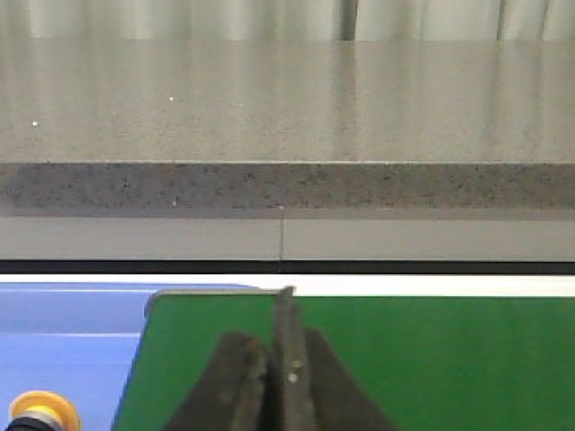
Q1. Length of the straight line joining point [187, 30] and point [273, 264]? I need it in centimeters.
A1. Looks like 67.1cm.

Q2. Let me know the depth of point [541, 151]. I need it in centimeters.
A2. Roughly 62.4cm from the viewpoint.

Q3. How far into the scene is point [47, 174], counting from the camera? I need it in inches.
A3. 23.2in, roughly.

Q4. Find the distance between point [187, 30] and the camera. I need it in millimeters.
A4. Maybe 1199mm.

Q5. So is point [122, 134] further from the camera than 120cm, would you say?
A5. no

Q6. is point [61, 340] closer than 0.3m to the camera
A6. no

